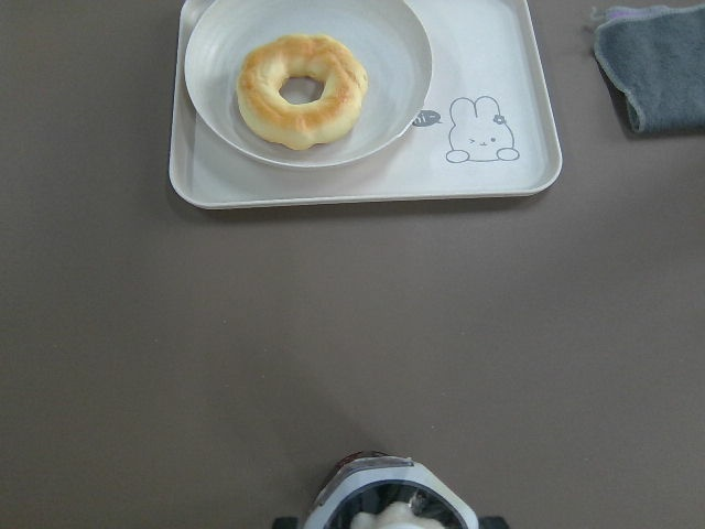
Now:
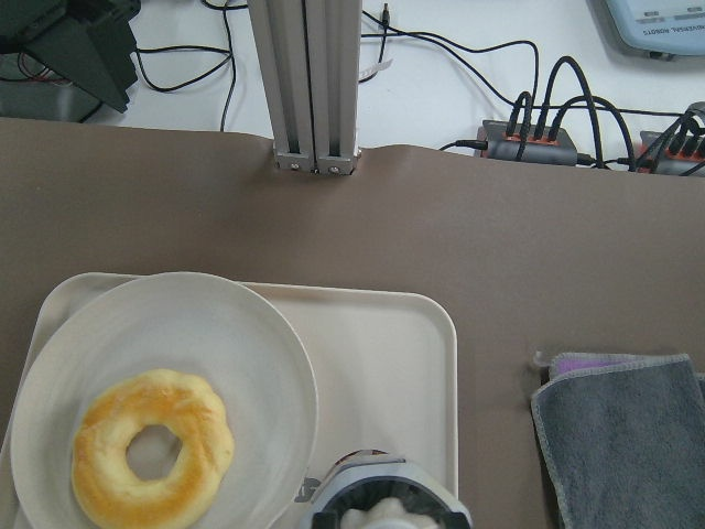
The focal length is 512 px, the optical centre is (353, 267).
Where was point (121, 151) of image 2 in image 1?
out of view
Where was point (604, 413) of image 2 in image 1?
[652, 46]
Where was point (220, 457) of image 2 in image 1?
[361, 79]
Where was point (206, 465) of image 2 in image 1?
[351, 83]
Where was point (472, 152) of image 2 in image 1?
out of view
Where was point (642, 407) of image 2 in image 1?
[681, 40]
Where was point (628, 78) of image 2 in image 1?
out of view
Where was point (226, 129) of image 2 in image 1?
out of view
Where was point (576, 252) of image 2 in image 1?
out of view
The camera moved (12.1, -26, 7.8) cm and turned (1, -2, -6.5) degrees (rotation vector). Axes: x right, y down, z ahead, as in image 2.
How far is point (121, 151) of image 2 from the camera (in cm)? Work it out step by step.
Match in image 1: out of view, so can't triangulate
Estimated depth ≈ 43.7 cm
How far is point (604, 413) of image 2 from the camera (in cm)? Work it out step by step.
Match in image 1: (652, 46)
Lens distortion: small
Corrected for the turn = (652, 46) rotated by (-1, 2, 6.5) degrees = (697, 88)
Parallax in y = 88 - 413 = -325 px
Pixels from centre = 88 - 267 = -179 px
Depth = (focal length × move down - pixels from centre × move ahead) / parallax = (512 × (-26) - (-179) × 7.8) / (-325) = (-13312 - (-1396.2)) / (-325) = -11915.8 / (-325) = 36.7 cm
